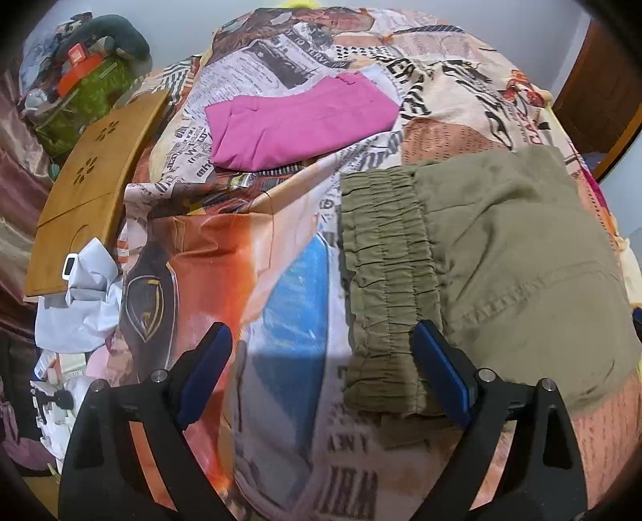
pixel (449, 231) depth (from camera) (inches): 5.0
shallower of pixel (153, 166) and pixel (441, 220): pixel (441, 220)
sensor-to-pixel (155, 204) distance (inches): 7.8
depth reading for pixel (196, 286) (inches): 7.5
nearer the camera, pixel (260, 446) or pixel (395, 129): pixel (260, 446)
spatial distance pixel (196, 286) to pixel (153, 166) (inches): 8.2
